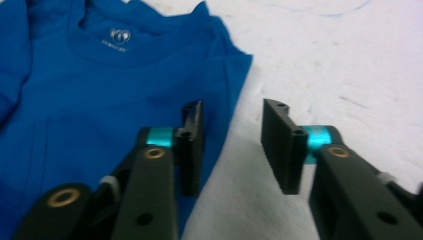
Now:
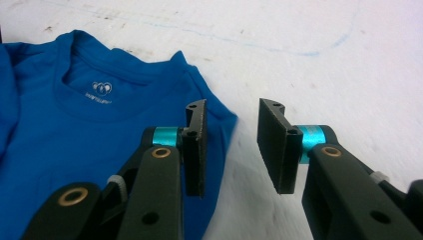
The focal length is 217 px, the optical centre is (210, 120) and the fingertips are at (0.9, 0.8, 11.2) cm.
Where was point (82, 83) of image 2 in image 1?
[100, 29]
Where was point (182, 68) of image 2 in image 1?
[205, 19]
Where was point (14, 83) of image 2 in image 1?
[28, 30]
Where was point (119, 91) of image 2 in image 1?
[138, 39]
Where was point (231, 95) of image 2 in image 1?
[254, 48]
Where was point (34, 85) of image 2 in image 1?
[48, 30]
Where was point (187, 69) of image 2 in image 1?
[211, 18]
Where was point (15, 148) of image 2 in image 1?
[28, 88]
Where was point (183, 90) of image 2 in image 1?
[205, 39]
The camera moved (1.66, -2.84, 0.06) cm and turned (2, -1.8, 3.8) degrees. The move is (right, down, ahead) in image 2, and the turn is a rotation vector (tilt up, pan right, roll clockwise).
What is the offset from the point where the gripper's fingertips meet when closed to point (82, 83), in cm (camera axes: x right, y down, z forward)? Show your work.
In image 1: (100, 29)
Lens distortion: small
Corrected for the turn = (100, 29) rotated by (-2, 1.8, -3.8) degrees = (104, 46)
Shift in y = 46 - 83 = -37 px
Pixels from centre = 46 - 120 = -74 px
Depth = (focal length · move down - pixels from centre · move ahead) / shift = (217 · (-2.84) - (-74) · 0.06) / (-37) = (-616.28 - (-4.44)) / (-37) = -611.84 / (-37) = 16.5 cm
Right of the camera = (x - centre x) · depth / focal length = (82 - 210) · 16.5 / 217 = -9.7 cm
Down from the camera = (y - centre y) · depth / focal length = (83 - 120) · 16.5 / 217 = -2.8 cm
From the fingertips = (right, down, depth) - fingertips = (-9.7, -2.8, 16.5) - (0.9, 0.8, 11.2) = (-10.6, -3.6, 5.3) cm
If I closed now, would that point be between the fingertips? no
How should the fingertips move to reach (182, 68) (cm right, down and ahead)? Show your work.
In image 1: (205, 19)
Lens distortion: small
Corrected for the turn = (205, 19) rotated by (-2, 1.8, -3.8) degrees = (206, 28)
Shift in y = 28 - 68 = -40 px
Pixels from centre = 28 - 120 = -92 px
Depth = (focal length · move down - pixels from centre · move ahead) / shift = (217 · (-2.84) - (-92) · 0.06) / (-40) = (-616.28 - (-5.52)) / (-40) = -610.76 / (-40) = 15.3 cm
Right of the camera = (x - centre x) · depth / focal length = (182 - 210) · 15.3 / 217 = -2.0 cm
Down from the camera = (y - centre y) · depth / focal length = (68 - 120) · 15.3 / 217 = -3.7 cm
From the fingertips = (right, down, depth) - fingertips = (-2.0, -3.7, 15.3) - (0.9, 0.8, 11.2) = (-2.9, -4.5, 4.1) cm
If I closed now, would that point be between the fingertips? no
